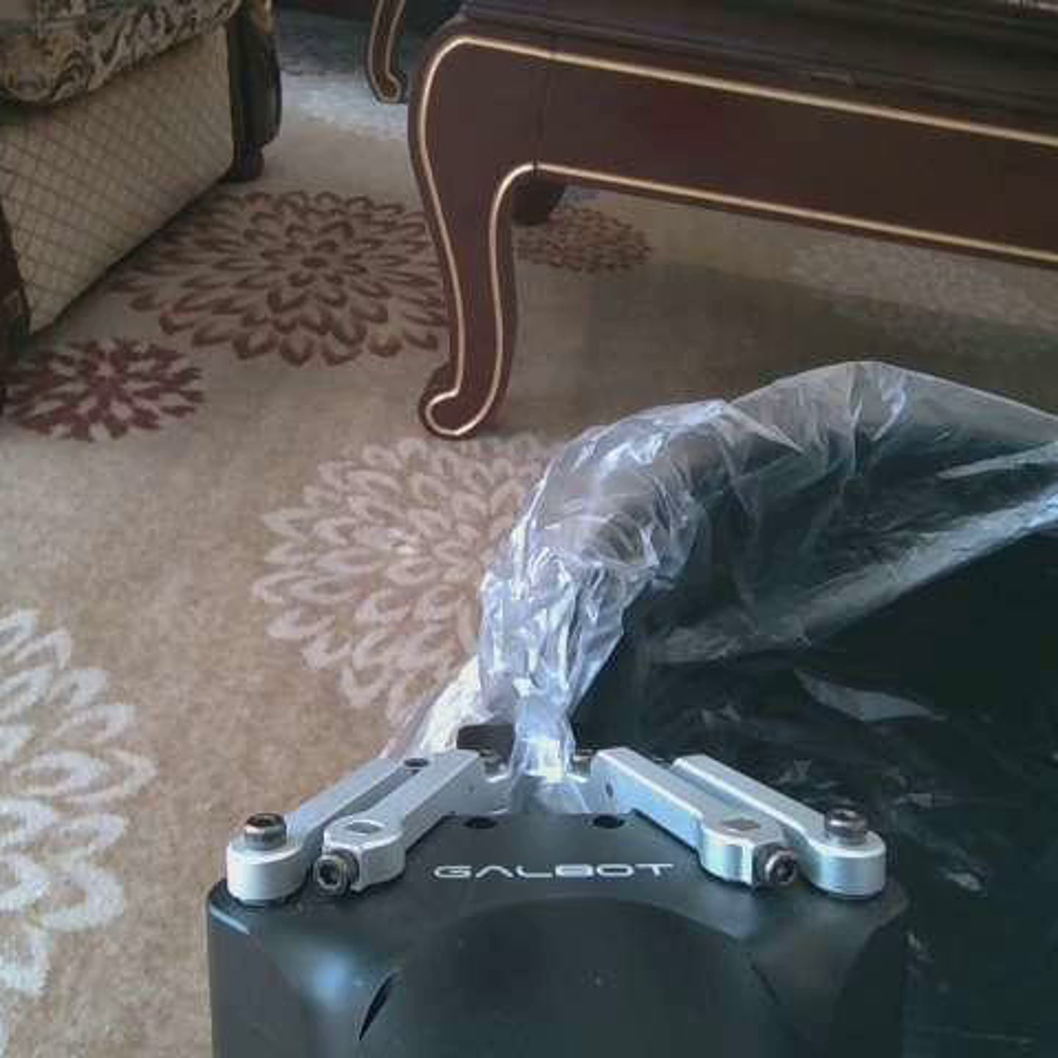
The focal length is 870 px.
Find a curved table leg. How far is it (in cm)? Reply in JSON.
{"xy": [479, 93], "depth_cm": 75.9}
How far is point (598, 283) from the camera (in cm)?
136.8
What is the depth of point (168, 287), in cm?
119.1
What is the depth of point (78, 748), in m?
0.64
